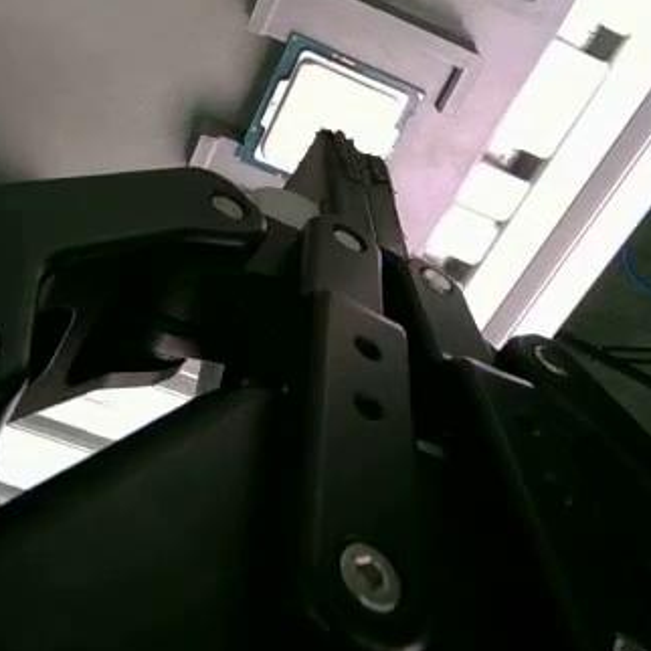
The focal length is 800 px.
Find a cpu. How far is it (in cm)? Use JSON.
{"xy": [332, 108], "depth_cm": 20.4}
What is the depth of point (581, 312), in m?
1.273
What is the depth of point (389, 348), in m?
0.096
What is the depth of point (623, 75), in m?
0.219
